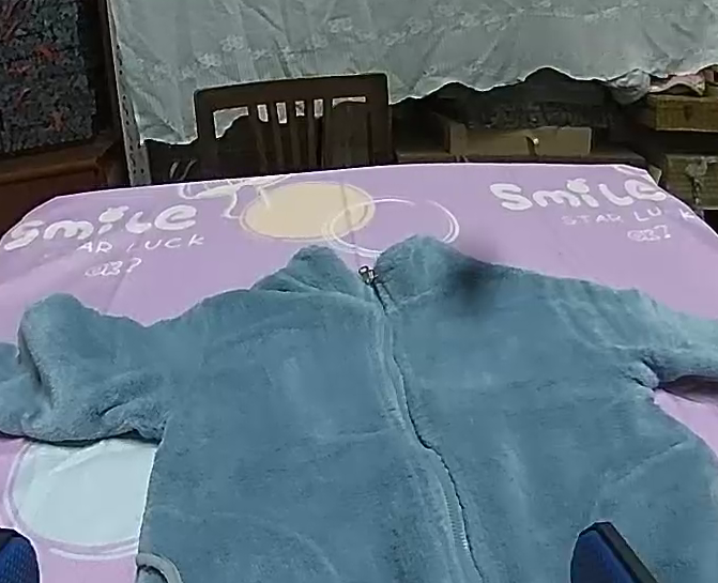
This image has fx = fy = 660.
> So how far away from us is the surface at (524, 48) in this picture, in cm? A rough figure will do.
Approximately 133 cm.
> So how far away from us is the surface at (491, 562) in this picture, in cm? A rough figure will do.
Approximately 30 cm.
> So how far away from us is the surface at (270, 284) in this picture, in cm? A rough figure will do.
Approximately 55 cm.
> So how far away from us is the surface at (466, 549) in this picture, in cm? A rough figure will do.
Approximately 31 cm.
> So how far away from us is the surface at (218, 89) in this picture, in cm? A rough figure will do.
Approximately 107 cm.
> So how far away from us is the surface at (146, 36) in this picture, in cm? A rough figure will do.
Approximately 121 cm.
